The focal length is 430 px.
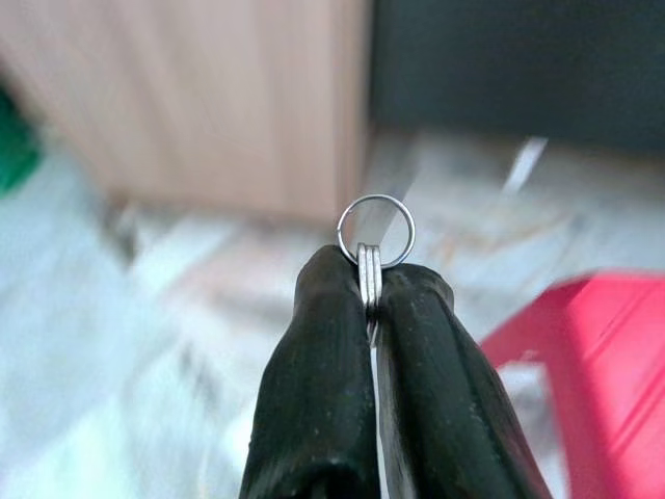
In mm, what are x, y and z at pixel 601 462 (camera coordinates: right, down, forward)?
(195, 159, 308)

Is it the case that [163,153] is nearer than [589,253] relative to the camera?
Yes

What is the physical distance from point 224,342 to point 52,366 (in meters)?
0.329

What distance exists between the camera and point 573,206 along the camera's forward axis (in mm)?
1003

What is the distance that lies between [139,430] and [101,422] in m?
0.074

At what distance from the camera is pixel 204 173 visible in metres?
0.807

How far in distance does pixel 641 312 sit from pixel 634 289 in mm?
25

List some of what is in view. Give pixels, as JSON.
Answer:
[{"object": "small silver key ring", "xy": [374, 230]}]

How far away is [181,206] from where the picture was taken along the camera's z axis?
2.974 ft

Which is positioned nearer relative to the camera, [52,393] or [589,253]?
[52,393]

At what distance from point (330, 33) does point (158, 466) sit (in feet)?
2.359

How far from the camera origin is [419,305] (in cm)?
7.2

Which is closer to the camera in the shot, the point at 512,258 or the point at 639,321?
the point at 639,321

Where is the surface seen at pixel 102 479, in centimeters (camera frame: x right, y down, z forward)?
(-38.6, 38.3, 68.3)

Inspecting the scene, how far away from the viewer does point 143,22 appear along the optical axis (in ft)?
1.873

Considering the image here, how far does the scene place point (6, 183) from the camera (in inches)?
39.54

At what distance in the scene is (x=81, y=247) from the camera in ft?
3.063

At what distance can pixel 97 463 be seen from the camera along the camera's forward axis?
2.286 ft
